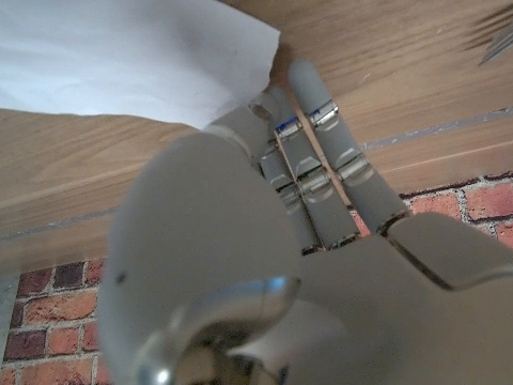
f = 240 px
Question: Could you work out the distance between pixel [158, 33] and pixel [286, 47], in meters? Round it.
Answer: approx. 0.06 m

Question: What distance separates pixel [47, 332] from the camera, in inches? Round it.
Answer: approx. 26 in

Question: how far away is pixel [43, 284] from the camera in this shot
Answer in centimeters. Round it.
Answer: approx. 70 cm

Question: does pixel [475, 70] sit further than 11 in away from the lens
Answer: no

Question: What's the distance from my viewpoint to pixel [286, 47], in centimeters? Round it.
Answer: approx. 12 cm

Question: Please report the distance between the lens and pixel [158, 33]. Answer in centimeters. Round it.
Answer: approx. 11 cm

